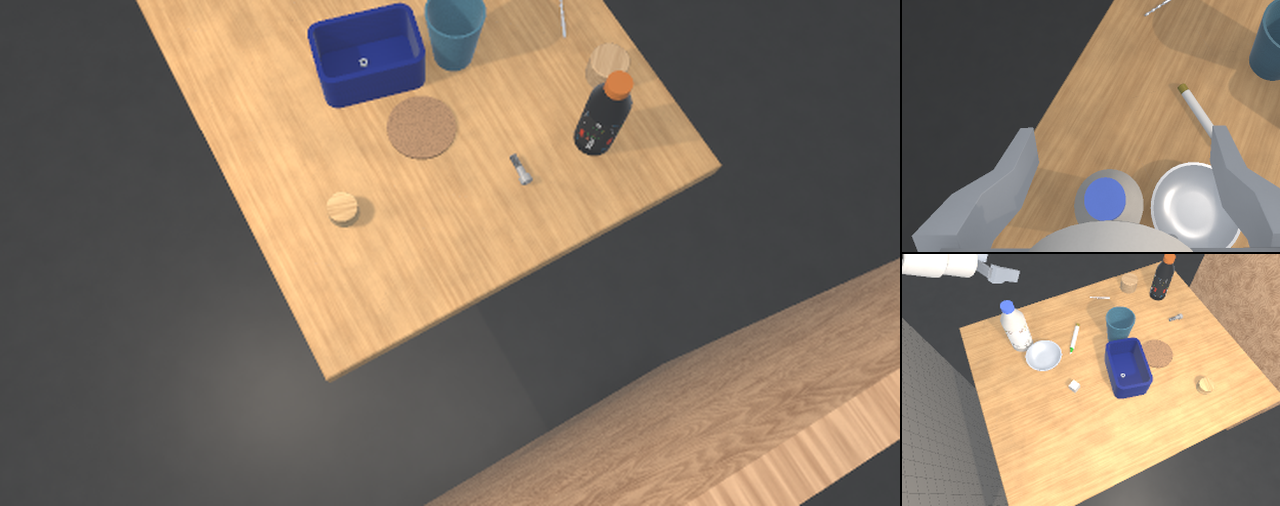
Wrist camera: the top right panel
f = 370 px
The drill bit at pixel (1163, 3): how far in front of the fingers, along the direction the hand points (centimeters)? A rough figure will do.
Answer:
36 centimeters
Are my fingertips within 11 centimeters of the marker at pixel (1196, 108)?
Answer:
No
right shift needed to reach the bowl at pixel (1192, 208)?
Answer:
Yes
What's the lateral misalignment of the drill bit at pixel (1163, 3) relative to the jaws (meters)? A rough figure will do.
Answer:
0.04 meters to the right
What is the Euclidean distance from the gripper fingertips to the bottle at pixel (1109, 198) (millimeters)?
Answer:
105 millimeters
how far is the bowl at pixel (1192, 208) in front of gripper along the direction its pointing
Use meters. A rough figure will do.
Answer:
0.16 meters
